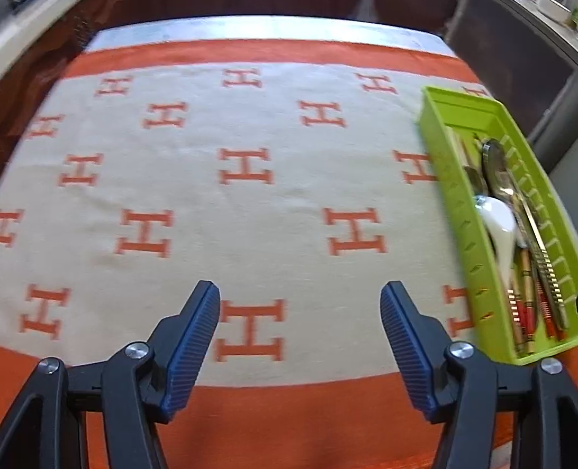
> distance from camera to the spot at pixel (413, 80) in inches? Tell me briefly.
Close to 15.4 inches.
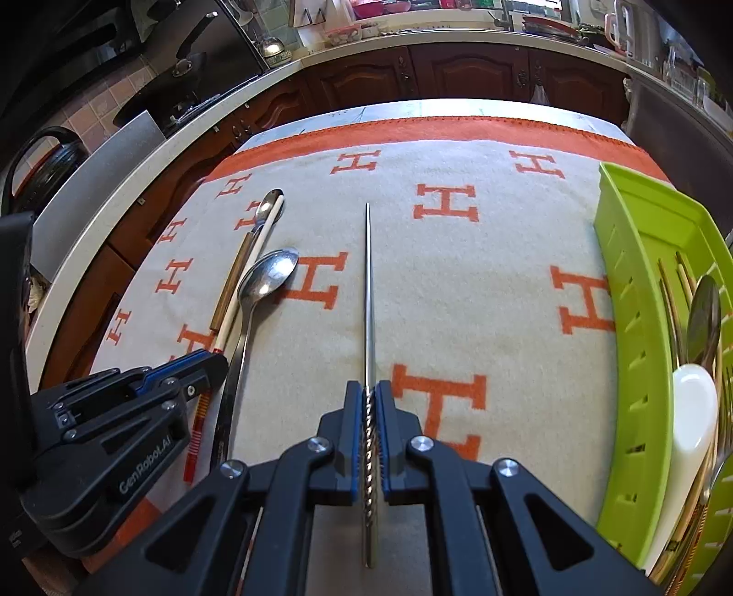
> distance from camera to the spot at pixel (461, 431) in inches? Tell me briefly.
Close to 4.3 inches.
